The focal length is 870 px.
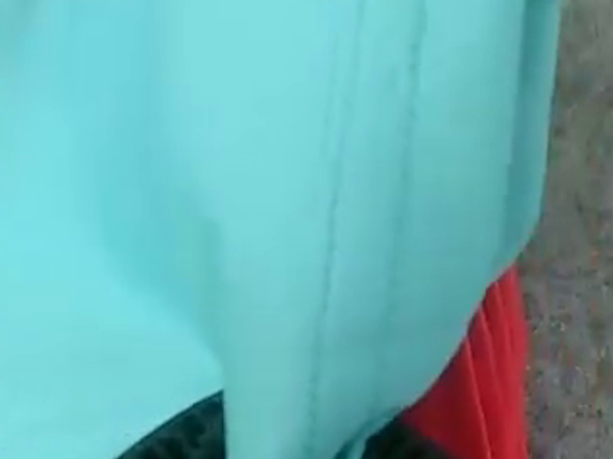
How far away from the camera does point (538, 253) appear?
201 mm

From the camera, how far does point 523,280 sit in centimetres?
20.1

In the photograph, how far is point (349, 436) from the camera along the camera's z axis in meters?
0.12

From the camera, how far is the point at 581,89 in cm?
19.9

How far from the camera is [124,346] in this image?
0.515 feet

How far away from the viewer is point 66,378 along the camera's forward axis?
0.16 m

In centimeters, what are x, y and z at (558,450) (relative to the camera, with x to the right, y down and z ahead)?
(5.9, 5.2, 20.2)

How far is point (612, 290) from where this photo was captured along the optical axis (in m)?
0.20

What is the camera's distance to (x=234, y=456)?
0.408 feet

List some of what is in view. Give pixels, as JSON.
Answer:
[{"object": "teal shirt", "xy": [118, 139]}]
